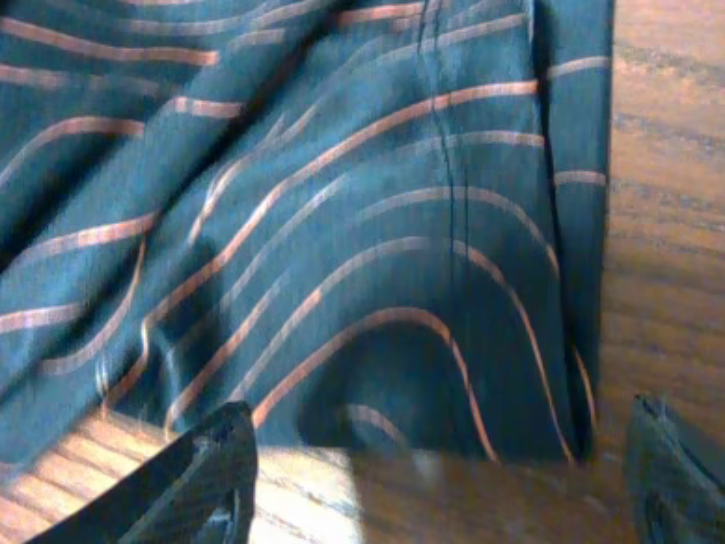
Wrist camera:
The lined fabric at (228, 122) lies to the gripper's left.
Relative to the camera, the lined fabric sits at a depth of 135 millimetres.
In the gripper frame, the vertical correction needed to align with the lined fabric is 37 millimetres up.
